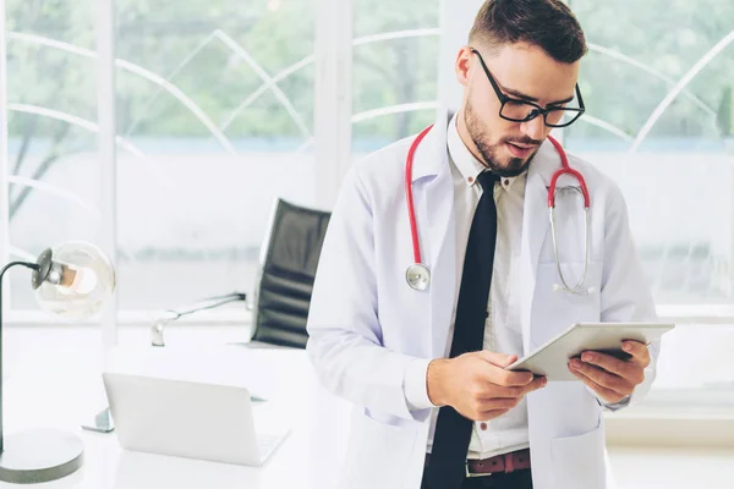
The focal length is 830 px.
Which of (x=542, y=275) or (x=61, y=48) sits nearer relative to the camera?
(x=542, y=275)

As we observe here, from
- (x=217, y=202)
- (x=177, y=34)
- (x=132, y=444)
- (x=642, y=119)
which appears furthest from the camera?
(x=217, y=202)

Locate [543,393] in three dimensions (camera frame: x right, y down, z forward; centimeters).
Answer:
(28, 24, 132)

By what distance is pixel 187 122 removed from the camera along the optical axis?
442 centimetres

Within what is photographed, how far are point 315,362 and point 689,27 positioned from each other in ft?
8.00

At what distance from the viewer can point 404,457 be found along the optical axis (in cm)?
129

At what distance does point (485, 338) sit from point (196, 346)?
0.86m

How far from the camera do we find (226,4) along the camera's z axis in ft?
13.0

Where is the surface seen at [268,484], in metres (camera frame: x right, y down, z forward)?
(-0.18, 0.44, 1.53)

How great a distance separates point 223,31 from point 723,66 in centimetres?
227

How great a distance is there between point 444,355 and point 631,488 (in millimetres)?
1811

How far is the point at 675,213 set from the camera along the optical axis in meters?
3.36

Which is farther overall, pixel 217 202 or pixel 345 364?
pixel 217 202

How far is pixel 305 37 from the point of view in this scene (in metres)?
3.87

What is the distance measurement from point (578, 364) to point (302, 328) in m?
1.60

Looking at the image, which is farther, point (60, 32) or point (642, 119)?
point (60, 32)

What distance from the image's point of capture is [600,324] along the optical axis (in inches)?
42.3

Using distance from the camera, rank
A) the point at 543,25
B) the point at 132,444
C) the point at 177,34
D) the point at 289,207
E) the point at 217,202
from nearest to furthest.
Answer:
the point at 543,25 → the point at 132,444 → the point at 289,207 → the point at 177,34 → the point at 217,202

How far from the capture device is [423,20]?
3396mm

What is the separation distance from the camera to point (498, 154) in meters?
1.35

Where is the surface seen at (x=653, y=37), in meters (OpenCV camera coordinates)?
(1.10, -0.79, 3.17)

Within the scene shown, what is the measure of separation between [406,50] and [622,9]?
0.86m

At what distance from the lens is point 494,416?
1.21 metres
